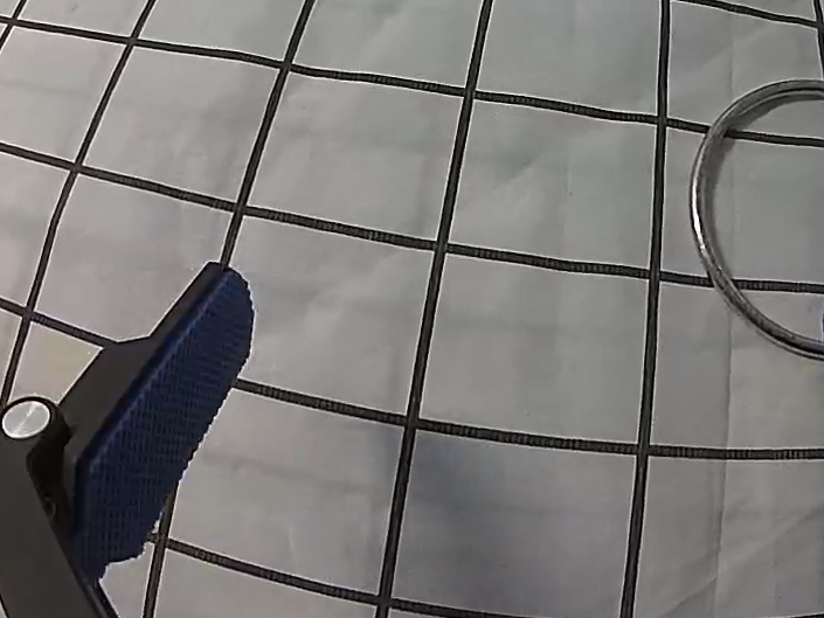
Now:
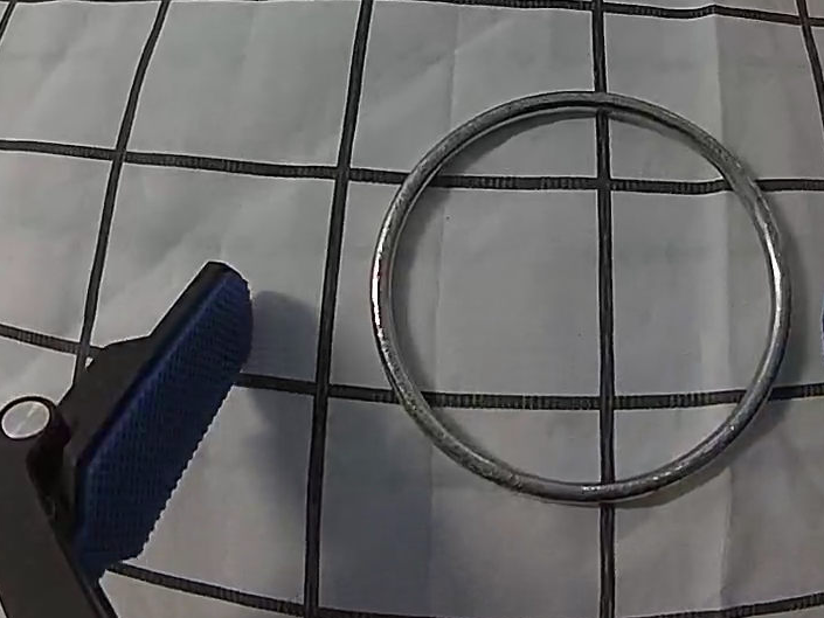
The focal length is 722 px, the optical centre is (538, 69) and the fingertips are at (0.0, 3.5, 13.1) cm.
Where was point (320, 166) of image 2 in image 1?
[644, 114]
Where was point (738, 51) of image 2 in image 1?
out of view
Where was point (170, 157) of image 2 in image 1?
[517, 97]
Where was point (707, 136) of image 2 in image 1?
out of view
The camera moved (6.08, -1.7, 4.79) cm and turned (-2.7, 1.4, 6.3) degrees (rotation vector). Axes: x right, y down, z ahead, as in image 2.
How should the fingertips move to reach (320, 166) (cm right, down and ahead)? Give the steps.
Same point in image 1: (644, 114)
Lens distortion: small
With the camera's turn undone = (644, 114) rotated by (2.7, -1.4, -6.3) degrees = (628, 69)
Shift in x = 628 − 320 = 308 px
Pixels from centre = 628 − 538 = 90 px
Depth = (focal length × move right − pixels from centre × move ahead) ÷ shift = (722 × 6.08 − 90 × 4.79) ÷ 308 = (4389.76 − 431.1) ÷ 308 = 3958.66 ÷ 308 = 12.9 cm
Right of the camera ≈ -4.1 cm
Down from the camera ≈ 1.8 cm
From the fingertips = (right, down, depth) − fingertips = (-4.1, 1.8, 12.9) − (0.0, 3.5, 13.1) = (-4.1, -1.7, -0.2) cm
Between the fingers? maybe
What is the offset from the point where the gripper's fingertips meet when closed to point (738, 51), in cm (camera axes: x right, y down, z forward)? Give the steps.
Same point in image 1: out of view, so can't triangulate
Depth by eye ≈ 14.2 cm
Right of the camera = (x − centre x) × depth ÷ focal length = (738 − 538) × 14.2 ÷ 722 = 3.9 cm
Down from the camera = (y − centre y) × depth ÷ focal length = (51 − 69) × 14.2 ÷ 722 = -0.4 cm
From the fingertips = (right, down, depth) − fingertips = (3.9, -0.4, 14.2) − (0.0, 3.5, 13.1) = (3.9, -3.9, 1.1) cm
Between the fingers? no
